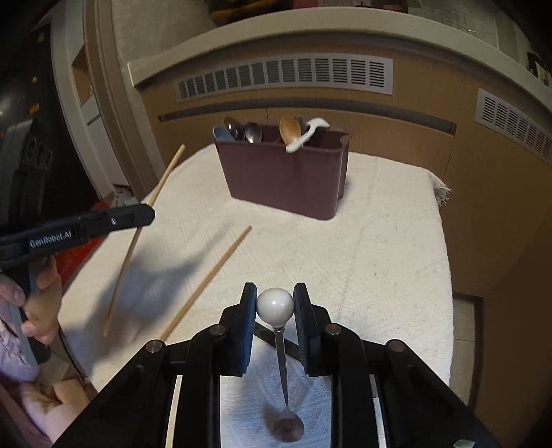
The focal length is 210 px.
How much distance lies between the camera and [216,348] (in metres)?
0.068

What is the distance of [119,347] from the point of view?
17.6 centimetres

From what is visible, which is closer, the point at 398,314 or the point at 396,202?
the point at 398,314

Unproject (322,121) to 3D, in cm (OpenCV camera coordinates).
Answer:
(6.7, -15.8, 26.5)

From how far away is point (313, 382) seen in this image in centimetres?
14.7

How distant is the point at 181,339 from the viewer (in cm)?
18.7

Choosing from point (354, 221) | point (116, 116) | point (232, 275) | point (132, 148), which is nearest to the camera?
point (232, 275)

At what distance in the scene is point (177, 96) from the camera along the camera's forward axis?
511 millimetres

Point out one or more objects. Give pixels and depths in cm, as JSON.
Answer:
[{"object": "white cloth", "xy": [380, 258], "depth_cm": 23.0}]

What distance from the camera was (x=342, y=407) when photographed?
0.038m

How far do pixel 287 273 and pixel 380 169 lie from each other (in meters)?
0.299

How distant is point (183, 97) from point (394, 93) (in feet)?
1.876

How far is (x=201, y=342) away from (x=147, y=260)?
26.3 centimetres

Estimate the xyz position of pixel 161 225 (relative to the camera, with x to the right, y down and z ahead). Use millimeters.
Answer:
(-193, -15, 326)

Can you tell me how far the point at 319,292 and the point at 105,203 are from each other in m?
2.138

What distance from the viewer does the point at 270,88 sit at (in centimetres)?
41.0

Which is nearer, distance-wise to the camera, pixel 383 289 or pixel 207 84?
pixel 383 289

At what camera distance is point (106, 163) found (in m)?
1.383
